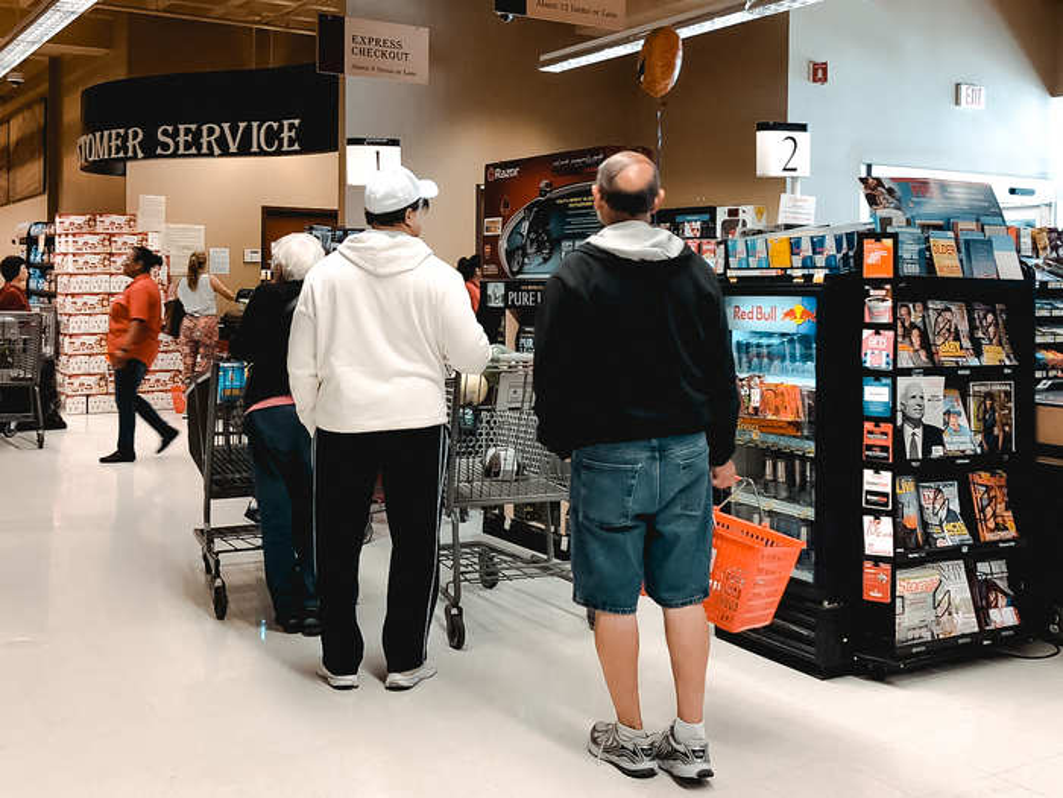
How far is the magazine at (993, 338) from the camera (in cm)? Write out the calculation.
Edge pixels: (985, 303), (997, 365)
True size ~ 24.6 cm
Size in the image = sqrt((997 - 985)**2 + (365 - 303)**2) = 63 px
Focal length ~ 1130 px
Depth = focal length * true size / size in the image = 1130 * 24.6 / 63 = 441.2 cm
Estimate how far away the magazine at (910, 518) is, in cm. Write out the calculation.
Edge pixels: (908, 476), (911, 551)
True size ~ 27.4 cm
Size in the image = sqrt((911 - 908)**2 + (551 - 476)**2) = 75 px
Depth = focal length * true size / size in the image = 1130 * 27.4 / 75 = 412.8 cm
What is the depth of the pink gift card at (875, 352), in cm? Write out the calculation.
Edge pixels: (878, 330), (878, 370)
True size ~ 14.1 cm
Size in the image = 370 - 330 = 40 px
Depth = focal length * true size / size in the image = 1130 * 14.1 / 40 = 398.3 cm
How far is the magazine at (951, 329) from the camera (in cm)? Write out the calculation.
Edge pixels: (944, 301), (956, 366)
True size ~ 24.7 cm
Size in the image = sqrt((956 - 944)**2 + (366 - 301)**2) = 66 px
Depth = focal length * true size / size in the image = 1130 * 24.7 / 66 = 422.9 cm
